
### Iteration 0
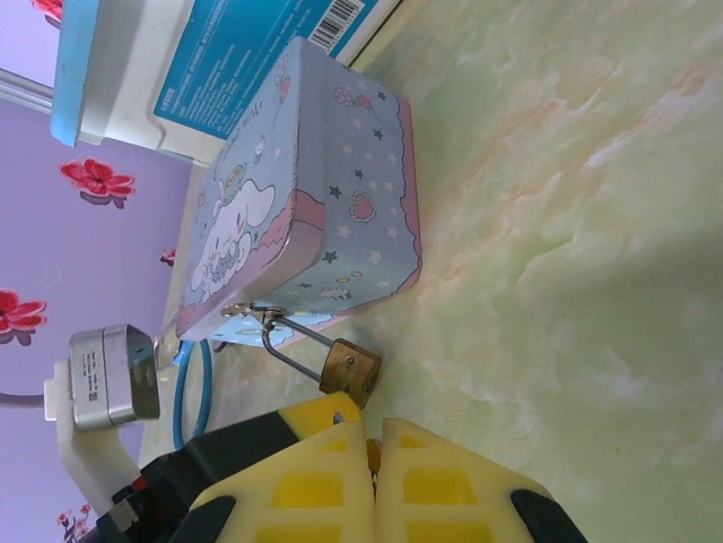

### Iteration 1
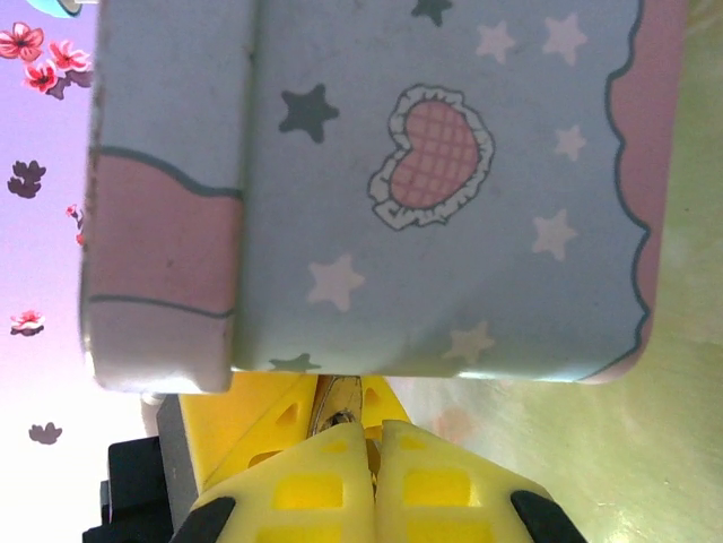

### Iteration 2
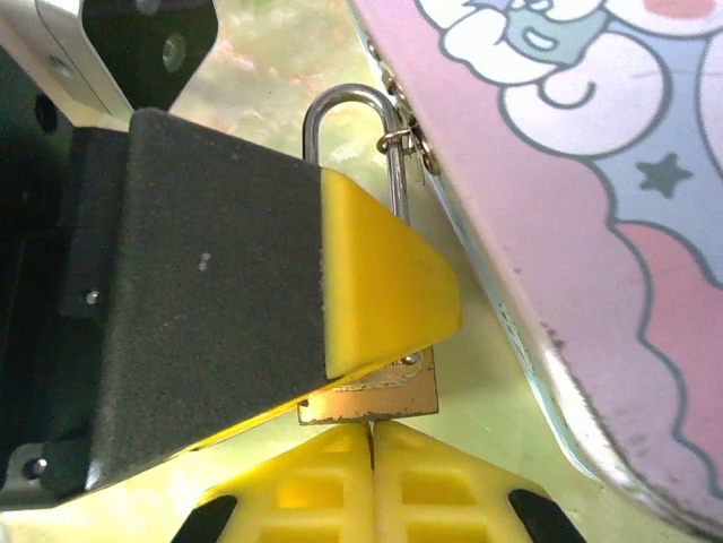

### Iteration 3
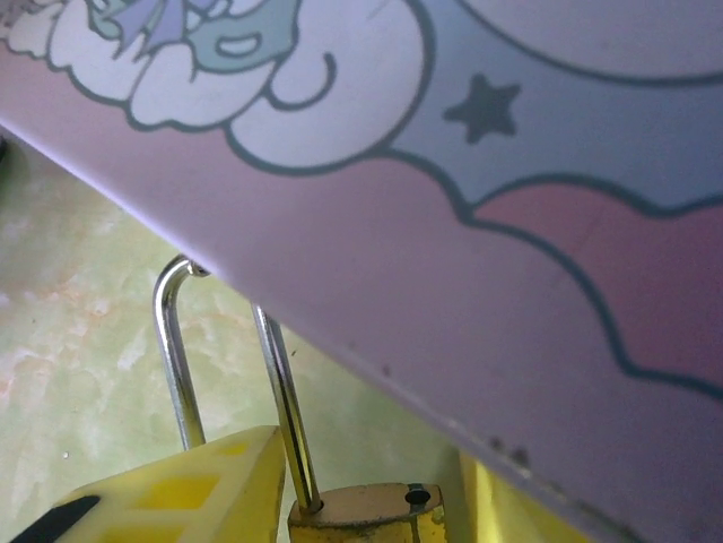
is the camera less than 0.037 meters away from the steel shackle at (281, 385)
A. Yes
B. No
B
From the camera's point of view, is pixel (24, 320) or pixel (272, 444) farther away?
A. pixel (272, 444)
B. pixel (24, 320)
B
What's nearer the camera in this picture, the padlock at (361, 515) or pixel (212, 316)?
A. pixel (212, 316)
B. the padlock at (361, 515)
B
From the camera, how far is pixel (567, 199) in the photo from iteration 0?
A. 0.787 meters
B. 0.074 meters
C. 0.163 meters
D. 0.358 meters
C
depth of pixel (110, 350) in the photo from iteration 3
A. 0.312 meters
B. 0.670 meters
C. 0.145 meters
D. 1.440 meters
C
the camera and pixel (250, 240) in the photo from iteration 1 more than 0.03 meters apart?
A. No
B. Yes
B
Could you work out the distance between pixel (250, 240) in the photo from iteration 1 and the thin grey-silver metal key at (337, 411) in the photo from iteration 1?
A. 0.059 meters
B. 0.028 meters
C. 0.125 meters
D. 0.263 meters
A
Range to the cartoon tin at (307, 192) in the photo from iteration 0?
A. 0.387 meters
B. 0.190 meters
B
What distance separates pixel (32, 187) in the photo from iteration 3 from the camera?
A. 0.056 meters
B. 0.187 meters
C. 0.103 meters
B
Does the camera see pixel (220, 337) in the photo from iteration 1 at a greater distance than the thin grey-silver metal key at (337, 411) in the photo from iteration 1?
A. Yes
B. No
B
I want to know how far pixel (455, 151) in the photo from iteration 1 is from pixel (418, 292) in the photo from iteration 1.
0.022 meters.
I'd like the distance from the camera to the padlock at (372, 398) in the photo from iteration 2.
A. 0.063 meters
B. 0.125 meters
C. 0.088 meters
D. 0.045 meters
C
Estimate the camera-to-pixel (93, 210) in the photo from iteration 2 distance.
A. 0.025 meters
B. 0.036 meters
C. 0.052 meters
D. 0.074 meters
D
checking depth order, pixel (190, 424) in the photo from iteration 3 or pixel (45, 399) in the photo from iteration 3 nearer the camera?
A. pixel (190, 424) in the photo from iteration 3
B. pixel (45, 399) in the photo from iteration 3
A
